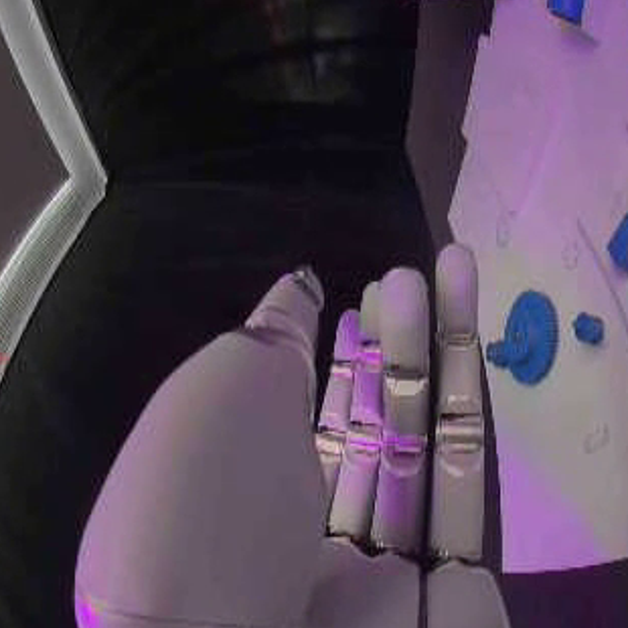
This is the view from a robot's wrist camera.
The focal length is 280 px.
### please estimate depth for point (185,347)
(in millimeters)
Approximately 573 millimeters.

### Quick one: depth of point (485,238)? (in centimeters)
Depth: 29.9 centimeters.

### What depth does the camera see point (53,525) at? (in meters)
About 0.356 meters from the camera.

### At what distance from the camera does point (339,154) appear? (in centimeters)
Depth: 84.3 centimeters.

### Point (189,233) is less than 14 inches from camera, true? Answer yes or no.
no

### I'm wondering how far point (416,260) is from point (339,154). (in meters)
Approximately 0.406 meters.

